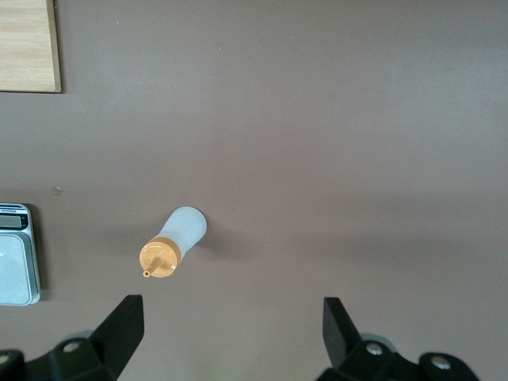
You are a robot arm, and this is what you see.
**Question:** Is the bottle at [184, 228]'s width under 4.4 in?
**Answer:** yes

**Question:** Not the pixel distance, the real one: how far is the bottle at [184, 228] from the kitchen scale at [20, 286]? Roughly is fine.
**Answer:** 15 in

